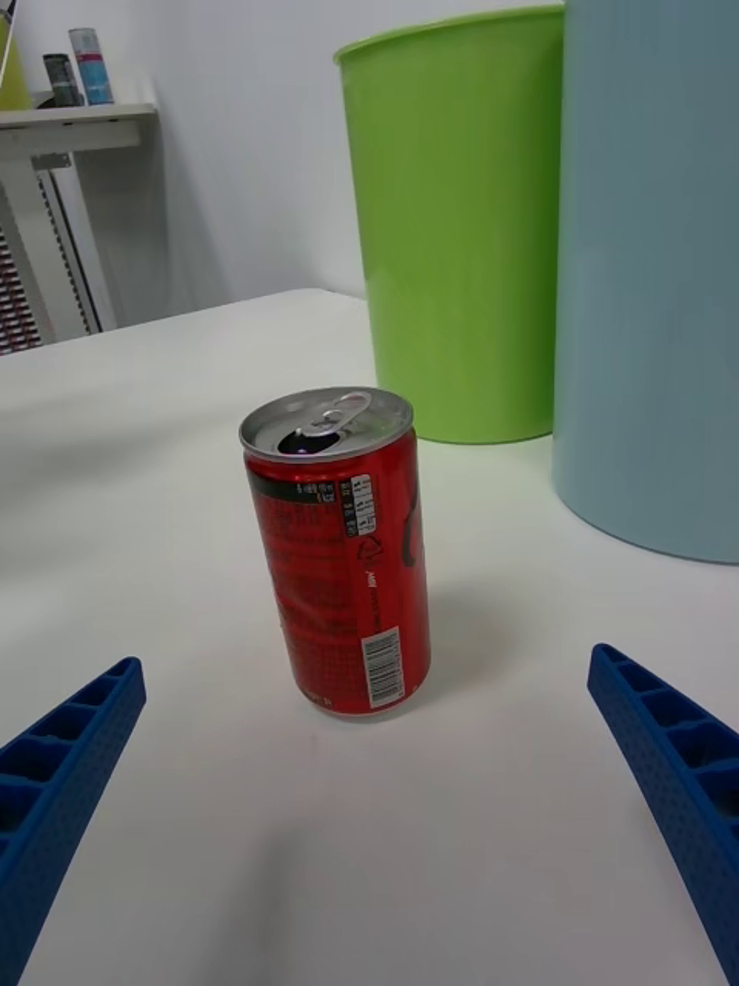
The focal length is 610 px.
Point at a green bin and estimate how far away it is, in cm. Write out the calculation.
Location: (453, 216)
Edges: (448, 20), (502, 442)
Apparent span = √((502 - 448)² + (442 - 20)²) = 425 px
Actual span ≈ 22.0 cm
Distance from the camera = focal length · actual span / apparent span = 610 · 22.0 / 425 = 31.6 cm
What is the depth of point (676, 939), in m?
0.14
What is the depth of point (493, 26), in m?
0.27
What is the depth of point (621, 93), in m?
0.21
